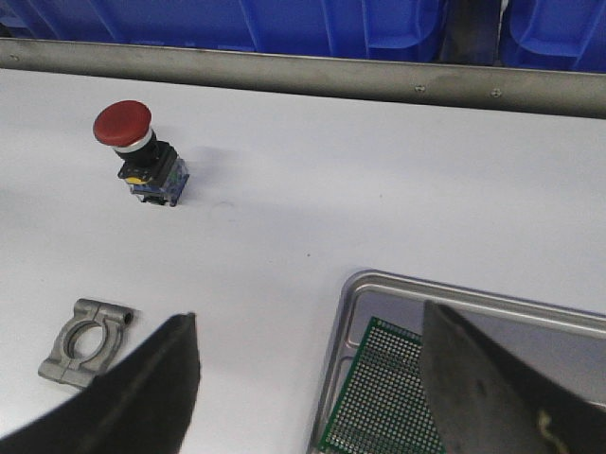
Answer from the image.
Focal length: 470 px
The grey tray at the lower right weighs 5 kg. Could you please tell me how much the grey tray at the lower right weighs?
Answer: It weighs 5 kg.
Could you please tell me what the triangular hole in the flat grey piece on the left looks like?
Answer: The hole is round, not triangular.
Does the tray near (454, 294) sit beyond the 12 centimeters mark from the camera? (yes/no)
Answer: Yes
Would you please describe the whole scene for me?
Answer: A white work surface holds a small upright part with a round red top, a flat grey piece with a round hole, and a grey tray with a dark green textured area inside. Blue bins are lined up behind a metal rail at the back. Two dark, blurry gripper fingers show at the bottom edge.
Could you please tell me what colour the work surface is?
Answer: The work surface is white.
